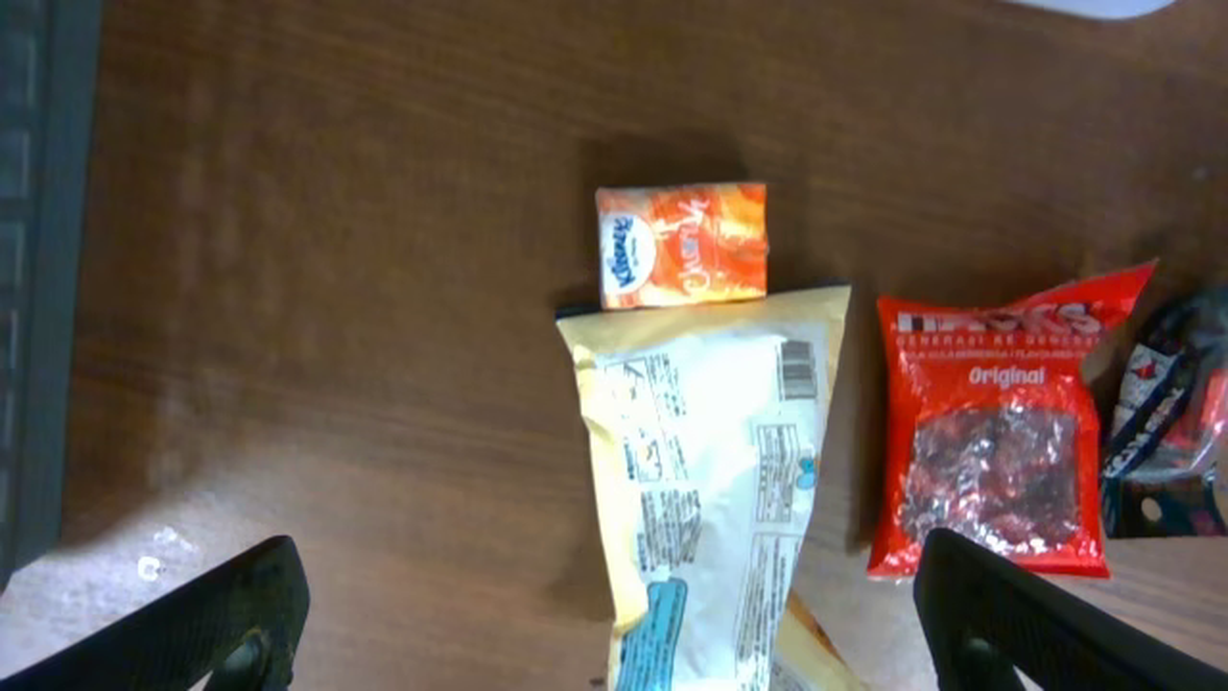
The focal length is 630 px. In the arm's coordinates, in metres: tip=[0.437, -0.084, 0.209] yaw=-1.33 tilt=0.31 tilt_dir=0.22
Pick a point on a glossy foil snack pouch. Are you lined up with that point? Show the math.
Glossy foil snack pouch: pixel (684, 233)
Going straight down, the gripper lands at: (611, 362)
Error right in the picture ~ 0.031 m
Error up in the picture ~ 0.057 m
Picture right, in the arm's axes = (cos(yaw), sin(yaw)) = (cos(-1.33), sin(-1.33)) = (0.238, -0.971)
Picture up, in the arm's axes = (-sin(yaw), cos(yaw)) = (0.971, 0.238)
Move = error right * picture right + error up * picture up = 0.031 * (0.238, -0.971) + 0.057 * (0.971, 0.238) = (0.063, -0.017) m
New position = tip + move = (0.437, -0.084) + (0.063, -0.017) = (0.500, -0.101) m
Distance to move = sqrt(0.063**2 + (-0.017)**2) = 0.065 m
Lined up (within 0.02 m)? 0.065 >= 0.02, so no
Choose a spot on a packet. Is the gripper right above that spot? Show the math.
Packet: pixel (991, 425)
Going straight down, the gripper lands at: (611, 362)
Error right in the picture ~ 0.173 m
Error up in the picture ~ -0.027 m
Picture right, in the arm's axes = (cos(yaw), sin(yaw)) = (cos(-1.33), sin(-1.33)) = (0.238, -0.971)
Picture up, in the arm's axes = (-sin(yaw), cos(yaw)) = (0.971, 0.238)
Move = error right * picture right + error up * picture up = 0.173 * (0.238, -0.971) + (-0.027) * (0.971, 0.238) = (0.015, -0.174) m
New position = tip + move = (0.437, -0.084) + (0.015, -0.174) = (0.452, -0.258) m
Distance to move = sqrt(0.015**2 + (-0.174)**2) = 0.175 m
Lined up (within 0.02 m)? 0.175 >= 0.02, so no
